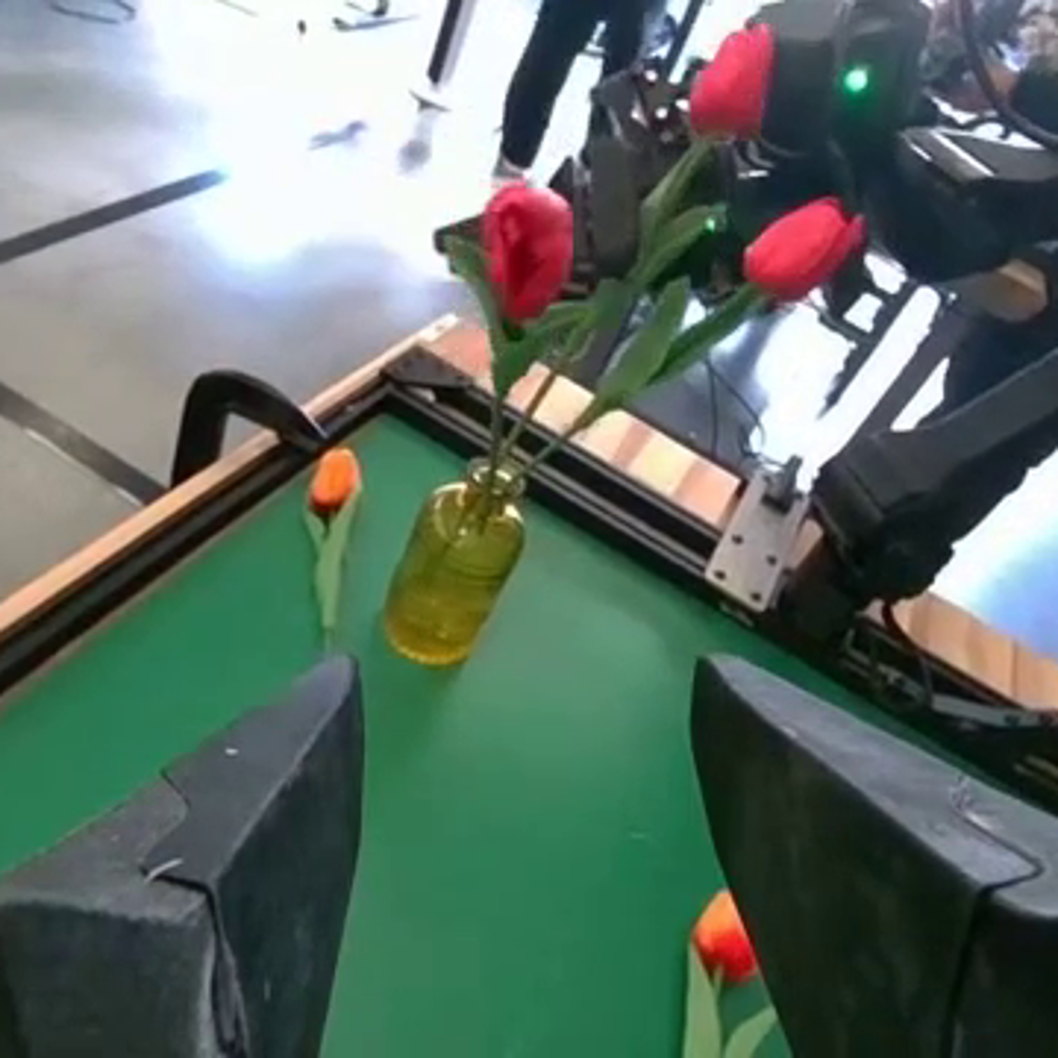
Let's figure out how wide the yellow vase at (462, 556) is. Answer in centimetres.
6.1
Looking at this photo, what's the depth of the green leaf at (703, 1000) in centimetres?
46.4
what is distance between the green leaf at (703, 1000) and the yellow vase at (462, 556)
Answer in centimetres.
25.4
